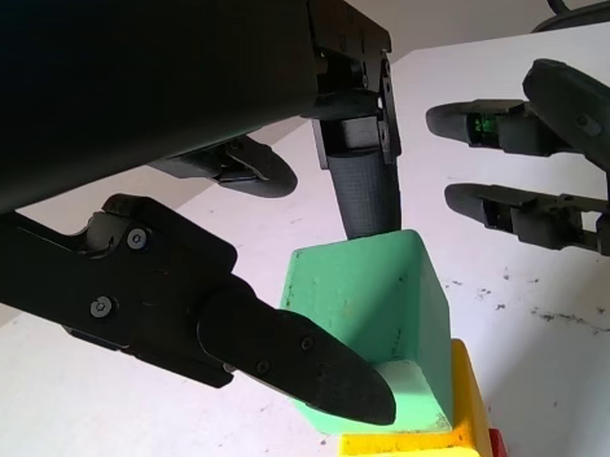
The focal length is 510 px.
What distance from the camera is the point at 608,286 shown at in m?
0.278

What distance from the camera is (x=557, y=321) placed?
27.3 cm

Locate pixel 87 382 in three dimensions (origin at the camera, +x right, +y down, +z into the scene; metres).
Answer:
(-0.159, 0.113, 0.363)

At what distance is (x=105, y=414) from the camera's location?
1.085 ft

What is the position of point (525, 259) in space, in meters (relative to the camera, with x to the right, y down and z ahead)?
(0.131, 0.018, 0.311)

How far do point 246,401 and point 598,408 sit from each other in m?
0.179

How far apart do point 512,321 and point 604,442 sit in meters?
0.073

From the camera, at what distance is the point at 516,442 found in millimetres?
237

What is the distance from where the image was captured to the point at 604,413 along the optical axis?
232 millimetres

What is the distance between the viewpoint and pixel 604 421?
0.230m

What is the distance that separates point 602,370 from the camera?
246 millimetres

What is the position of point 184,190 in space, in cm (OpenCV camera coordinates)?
(-12.9, -4.0, 53.5)

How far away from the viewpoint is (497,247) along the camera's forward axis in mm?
326

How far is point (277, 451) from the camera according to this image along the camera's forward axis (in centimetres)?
26.6
